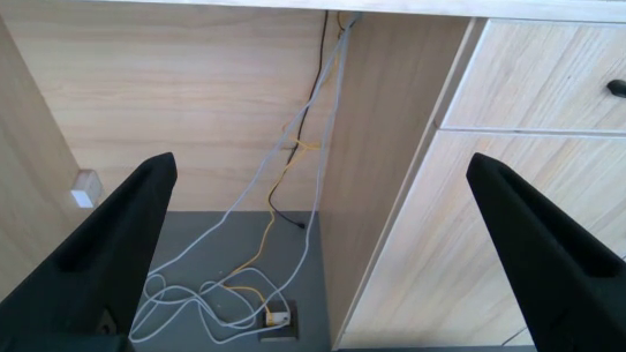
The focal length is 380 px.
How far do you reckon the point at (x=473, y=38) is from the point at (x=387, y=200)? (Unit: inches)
Around 11.9in
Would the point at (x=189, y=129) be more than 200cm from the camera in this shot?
No
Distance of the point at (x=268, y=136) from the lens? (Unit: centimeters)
Around 112.9cm
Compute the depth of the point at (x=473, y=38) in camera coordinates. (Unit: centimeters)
Around 35.5cm
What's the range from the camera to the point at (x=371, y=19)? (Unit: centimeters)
Around 72.7cm
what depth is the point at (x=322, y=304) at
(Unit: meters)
Around 1.187m
